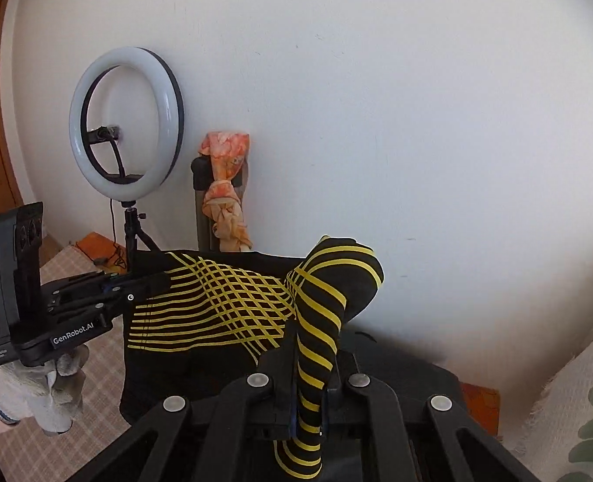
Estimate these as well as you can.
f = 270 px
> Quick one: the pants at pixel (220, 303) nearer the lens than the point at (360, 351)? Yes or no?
Yes.
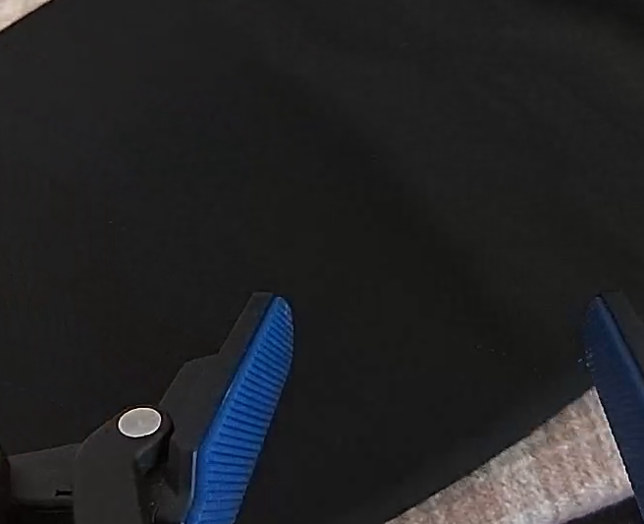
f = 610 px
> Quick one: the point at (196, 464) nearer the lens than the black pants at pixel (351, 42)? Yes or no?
Yes.
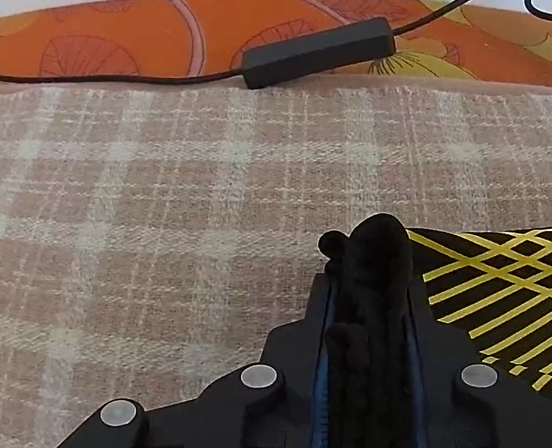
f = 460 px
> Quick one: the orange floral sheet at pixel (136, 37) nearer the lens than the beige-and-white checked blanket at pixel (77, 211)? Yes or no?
No.
